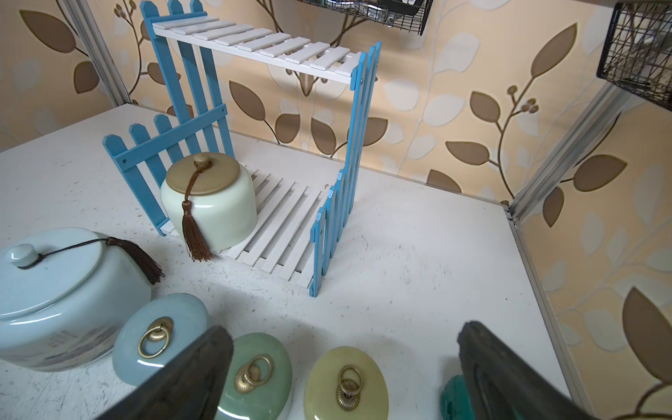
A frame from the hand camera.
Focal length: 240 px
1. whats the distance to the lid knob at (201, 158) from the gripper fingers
Approx. 13.1 in.
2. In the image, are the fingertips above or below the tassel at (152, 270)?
Below.
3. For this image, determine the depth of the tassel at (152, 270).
Approx. 13.1 in.
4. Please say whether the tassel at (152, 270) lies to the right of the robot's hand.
Nope.
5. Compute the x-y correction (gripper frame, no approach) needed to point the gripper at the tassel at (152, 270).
Left 10.6 in, down 5.4 in.
